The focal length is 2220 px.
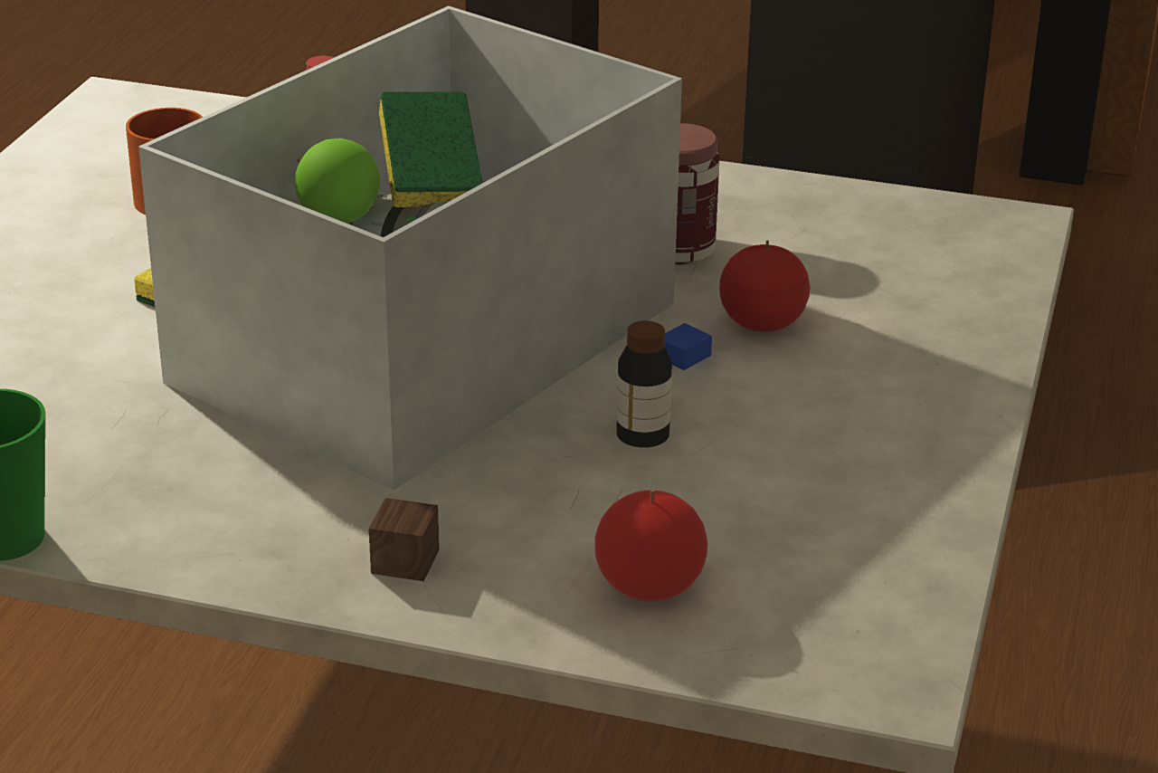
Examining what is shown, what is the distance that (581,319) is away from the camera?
1882 mm

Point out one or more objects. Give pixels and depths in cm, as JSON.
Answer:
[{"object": "bottle", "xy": [644, 386], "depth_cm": 176.6}, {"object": "block", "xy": [403, 539], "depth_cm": 162.3}]

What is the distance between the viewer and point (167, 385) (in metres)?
1.871

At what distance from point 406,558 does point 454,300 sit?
216 millimetres

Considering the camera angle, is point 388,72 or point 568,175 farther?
point 388,72

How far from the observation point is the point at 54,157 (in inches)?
88.29

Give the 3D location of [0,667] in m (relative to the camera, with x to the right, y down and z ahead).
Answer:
(-0.718, 0.349, 2.750)

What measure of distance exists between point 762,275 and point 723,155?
2.135 m

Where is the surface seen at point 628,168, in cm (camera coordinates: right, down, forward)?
(4.1, -18.3, 186.3)

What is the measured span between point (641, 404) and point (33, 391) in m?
0.516

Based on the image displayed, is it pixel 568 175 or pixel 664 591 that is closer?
pixel 664 591

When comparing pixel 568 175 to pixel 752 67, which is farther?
pixel 752 67

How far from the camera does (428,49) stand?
2007 millimetres

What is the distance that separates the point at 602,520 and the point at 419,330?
0.716ft

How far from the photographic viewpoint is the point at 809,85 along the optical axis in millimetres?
2777

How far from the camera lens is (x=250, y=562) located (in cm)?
165.7

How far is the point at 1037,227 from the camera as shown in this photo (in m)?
2.134

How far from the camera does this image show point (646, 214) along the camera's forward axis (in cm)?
191.1
